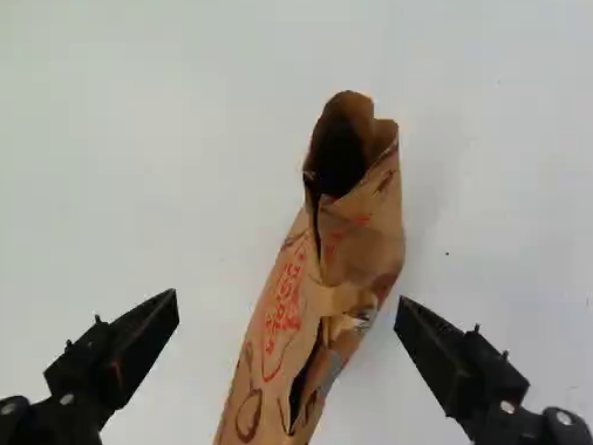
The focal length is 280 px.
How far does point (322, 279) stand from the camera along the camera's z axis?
0.199 m

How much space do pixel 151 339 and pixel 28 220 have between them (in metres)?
0.907

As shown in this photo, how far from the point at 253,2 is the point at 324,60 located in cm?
21.2

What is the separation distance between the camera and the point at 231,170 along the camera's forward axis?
24.03 inches

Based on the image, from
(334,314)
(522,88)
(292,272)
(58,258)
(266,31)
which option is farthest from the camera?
(58,258)

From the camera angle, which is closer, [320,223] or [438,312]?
[320,223]

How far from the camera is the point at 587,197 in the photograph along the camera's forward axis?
46.6 centimetres

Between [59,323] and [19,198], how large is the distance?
14.75 inches

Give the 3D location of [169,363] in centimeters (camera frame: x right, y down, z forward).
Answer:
(-29.6, 32.7, 62.6)

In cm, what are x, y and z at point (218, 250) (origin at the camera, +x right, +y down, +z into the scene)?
(-17.1, 5.9, 60.9)

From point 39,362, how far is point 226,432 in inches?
30.84

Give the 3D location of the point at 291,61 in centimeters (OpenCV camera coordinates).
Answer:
(-1.2, -33.2, 59.8)

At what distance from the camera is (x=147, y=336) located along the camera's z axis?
0.455ft

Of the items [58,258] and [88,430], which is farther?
[58,258]

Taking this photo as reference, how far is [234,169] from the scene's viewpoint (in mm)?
609

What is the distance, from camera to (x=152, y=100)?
26.31 inches

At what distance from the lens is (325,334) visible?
0.657 feet

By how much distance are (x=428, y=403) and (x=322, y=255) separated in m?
0.476

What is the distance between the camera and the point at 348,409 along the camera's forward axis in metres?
0.530

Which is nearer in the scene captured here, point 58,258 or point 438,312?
point 438,312

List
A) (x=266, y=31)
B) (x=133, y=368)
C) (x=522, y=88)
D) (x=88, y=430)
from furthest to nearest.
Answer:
(x=266, y=31)
(x=522, y=88)
(x=133, y=368)
(x=88, y=430)

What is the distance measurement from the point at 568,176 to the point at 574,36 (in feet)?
0.776

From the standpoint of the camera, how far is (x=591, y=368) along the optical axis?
0.449 m
